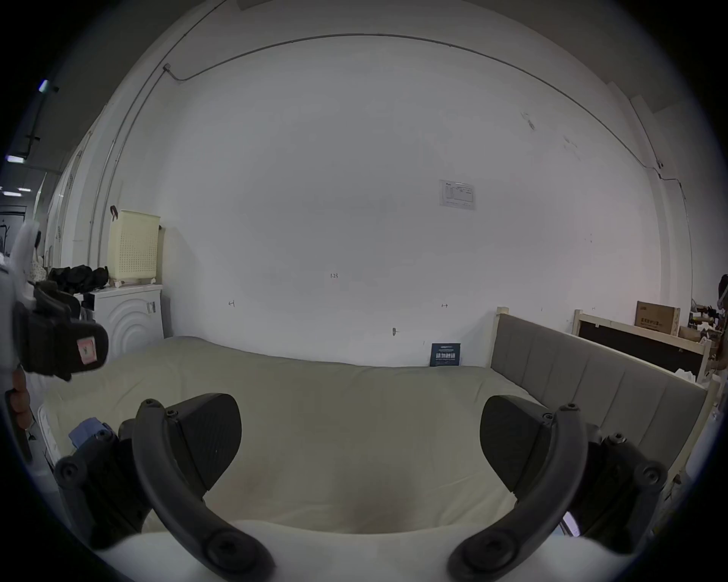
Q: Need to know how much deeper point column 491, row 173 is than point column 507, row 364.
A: ~7.6 inches
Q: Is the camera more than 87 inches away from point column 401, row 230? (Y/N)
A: N
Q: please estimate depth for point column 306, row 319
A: ~45.4 inches
